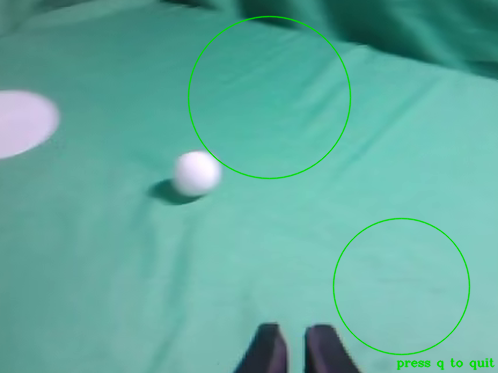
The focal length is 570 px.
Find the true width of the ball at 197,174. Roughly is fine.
approx. 43 millimeters
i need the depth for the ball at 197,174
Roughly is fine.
approx. 500 millimeters
